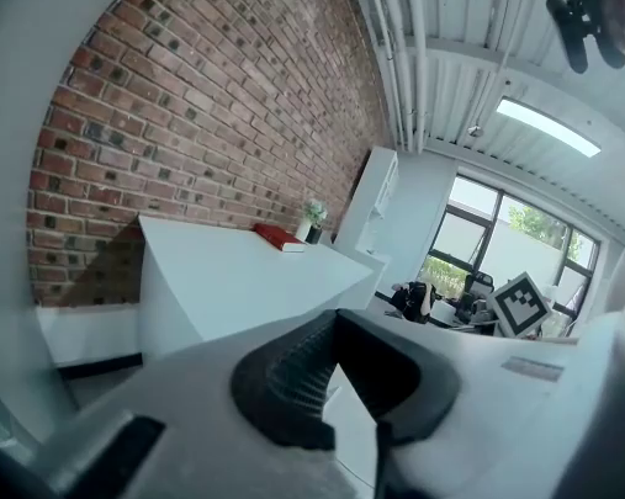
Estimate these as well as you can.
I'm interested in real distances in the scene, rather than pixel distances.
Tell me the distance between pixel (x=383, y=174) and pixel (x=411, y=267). Around 1.71 m.
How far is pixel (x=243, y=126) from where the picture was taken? Somewhere near 0.69 m.
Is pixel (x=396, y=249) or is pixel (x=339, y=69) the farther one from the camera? Pixel (x=396, y=249) is more distant.
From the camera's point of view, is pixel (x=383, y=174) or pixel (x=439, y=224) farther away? Pixel (x=439, y=224) lies farther out.
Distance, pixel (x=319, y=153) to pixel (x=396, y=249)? I'd say 2.20 m.
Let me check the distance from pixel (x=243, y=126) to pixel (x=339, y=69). It comes to 0.85 m.
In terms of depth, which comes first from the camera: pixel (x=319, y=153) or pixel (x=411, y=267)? It's pixel (x=319, y=153).
